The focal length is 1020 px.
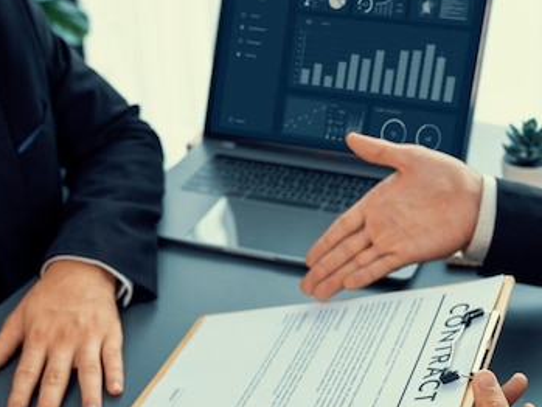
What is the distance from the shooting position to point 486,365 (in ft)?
3.51

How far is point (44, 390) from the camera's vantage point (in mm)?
1177

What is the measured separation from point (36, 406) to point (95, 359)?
9cm

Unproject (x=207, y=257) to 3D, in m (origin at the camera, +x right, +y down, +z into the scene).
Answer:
(-0.09, 0.08, 1.46)

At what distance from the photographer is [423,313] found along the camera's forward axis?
3.88 ft

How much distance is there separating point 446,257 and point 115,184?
1.72ft

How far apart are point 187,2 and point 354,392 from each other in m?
2.20

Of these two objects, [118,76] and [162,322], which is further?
[118,76]

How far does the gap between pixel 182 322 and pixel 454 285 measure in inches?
13.9

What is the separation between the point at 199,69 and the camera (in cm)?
320

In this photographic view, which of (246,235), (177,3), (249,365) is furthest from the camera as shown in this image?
(177,3)

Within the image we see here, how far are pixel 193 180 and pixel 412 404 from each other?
72 centimetres

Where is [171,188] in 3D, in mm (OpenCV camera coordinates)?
(-157, -23, 1620)

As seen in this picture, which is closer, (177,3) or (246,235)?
(246,235)

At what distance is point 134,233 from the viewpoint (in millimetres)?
1438

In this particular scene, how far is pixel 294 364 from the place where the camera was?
115cm

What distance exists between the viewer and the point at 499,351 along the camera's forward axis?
1.22 metres

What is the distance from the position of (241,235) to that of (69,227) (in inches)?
9.7

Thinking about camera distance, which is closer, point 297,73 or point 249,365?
point 249,365

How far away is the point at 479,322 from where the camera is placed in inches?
43.2

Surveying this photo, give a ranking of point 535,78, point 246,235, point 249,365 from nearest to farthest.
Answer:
point 249,365 < point 246,235 < point 535,78

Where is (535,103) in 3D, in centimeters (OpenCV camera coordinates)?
(67, -26, 261)

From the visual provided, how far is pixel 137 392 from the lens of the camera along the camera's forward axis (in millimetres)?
1185
